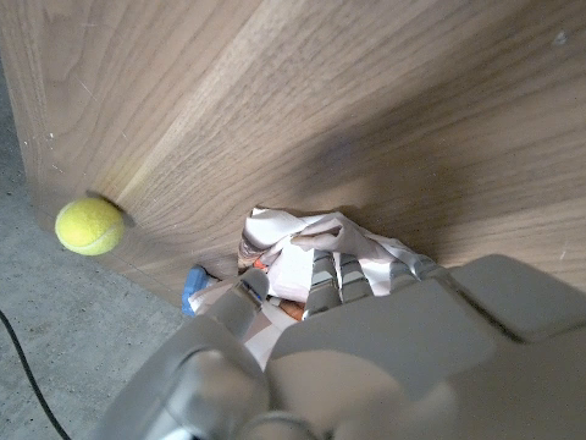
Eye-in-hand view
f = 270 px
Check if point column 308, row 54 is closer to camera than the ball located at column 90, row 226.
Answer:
yes
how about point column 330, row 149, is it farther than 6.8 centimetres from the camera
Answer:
yes
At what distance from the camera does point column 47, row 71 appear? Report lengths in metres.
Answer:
approximately 0.225 metres
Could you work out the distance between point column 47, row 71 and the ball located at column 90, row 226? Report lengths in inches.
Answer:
approximately 8.8 inches
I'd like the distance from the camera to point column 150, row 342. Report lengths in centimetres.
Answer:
approximately 115.7 centimetres
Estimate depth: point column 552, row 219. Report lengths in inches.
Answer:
approximately 5.0 inches
